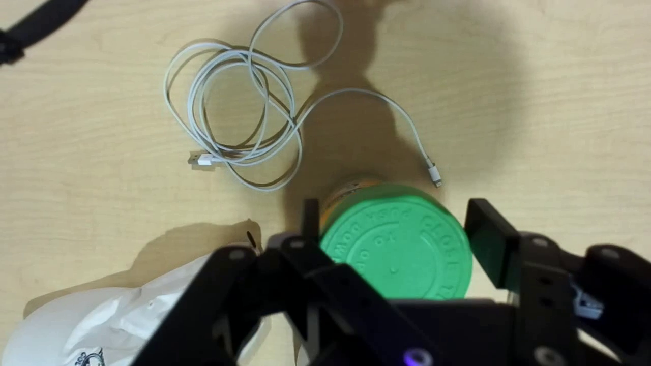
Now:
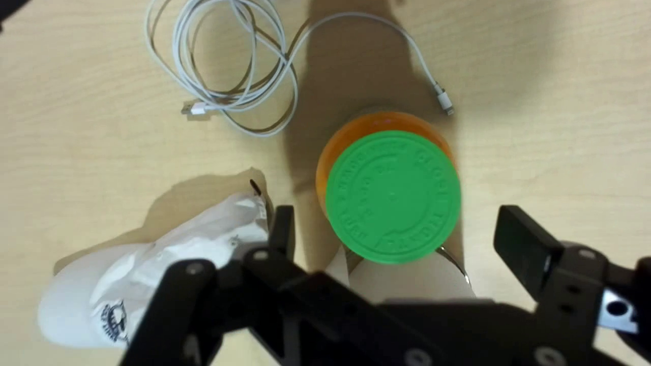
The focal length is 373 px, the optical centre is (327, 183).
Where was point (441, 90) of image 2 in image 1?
[432, 164]
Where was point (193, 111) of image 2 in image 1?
[200, 161]
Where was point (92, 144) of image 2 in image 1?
[91, 183]
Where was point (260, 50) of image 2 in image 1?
[270, 111]
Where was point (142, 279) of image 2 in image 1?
[128, 327]
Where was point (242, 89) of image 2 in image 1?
[249, 145]
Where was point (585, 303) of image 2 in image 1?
on the gripper
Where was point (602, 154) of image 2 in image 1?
[570, 232]
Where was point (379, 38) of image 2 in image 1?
[379, 113]
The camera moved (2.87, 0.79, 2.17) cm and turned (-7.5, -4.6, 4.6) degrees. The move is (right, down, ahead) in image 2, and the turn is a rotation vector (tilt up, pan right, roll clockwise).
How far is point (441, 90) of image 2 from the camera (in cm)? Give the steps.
Same point in image 1: (432, 164)
Lens distortion: small
Without the rotation = (432, 164) rotated by (7.5, 4.6, -4.6) degrees = (463, 103)
Parallax in x = 463 - 441 = 22 px
Pixels from centre = 463 - 327 = 136 px
Depth = (focal length * move right - pixels from centre * move ahead) / parallax = (373 * 2.87 - 136 * 2.17) / 22 = (1070.51 - 295.12) / 22 = 775.39 / 22 = 35.2 cm
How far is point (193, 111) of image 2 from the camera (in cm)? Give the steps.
Same point in image 1: (200, 161)
Lens distortion: small
Without the rotation = (200, 161) rotated by (7.5, 4.6, -4.6) degrees = (228, 122)
Parallax in x = 228 - 193 = 35 px
Pixels from centre = 228 - 327 = -99 px
Depth = (focal length * move right - pixels from centre * move ahead) / parallax = (373 * 2.87 - (-99) * 2.17) / 35 = (1070.51 - (-214.83)) / 35 = 1285.34 / 35 = 36.7 cm
